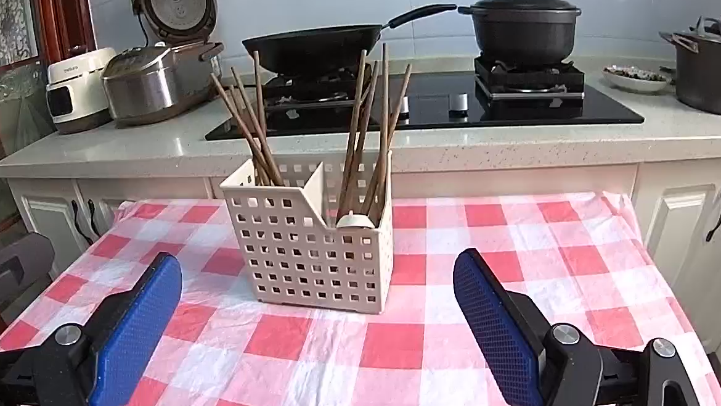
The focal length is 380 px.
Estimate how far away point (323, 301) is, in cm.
37.0
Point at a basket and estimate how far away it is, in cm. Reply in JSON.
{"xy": [301, 262], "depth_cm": 35.5}
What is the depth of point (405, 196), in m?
0.562
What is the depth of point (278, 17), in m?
1.082
